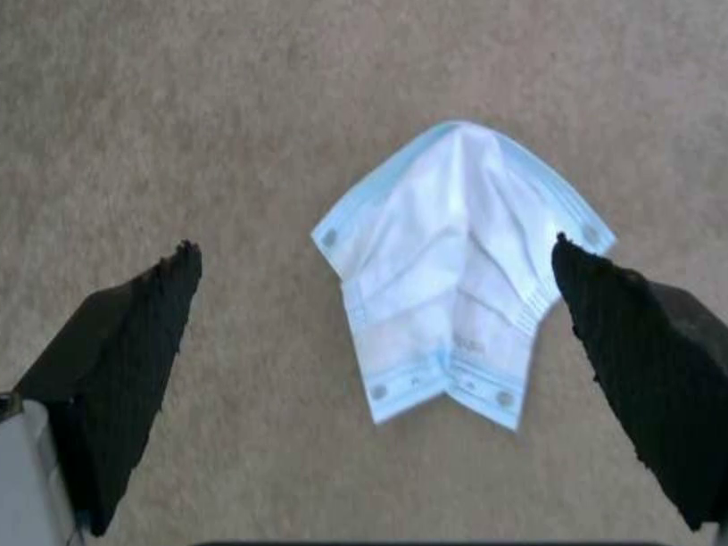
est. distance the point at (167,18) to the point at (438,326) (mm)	199
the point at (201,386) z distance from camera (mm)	230
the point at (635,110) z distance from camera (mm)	207
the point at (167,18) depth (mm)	242
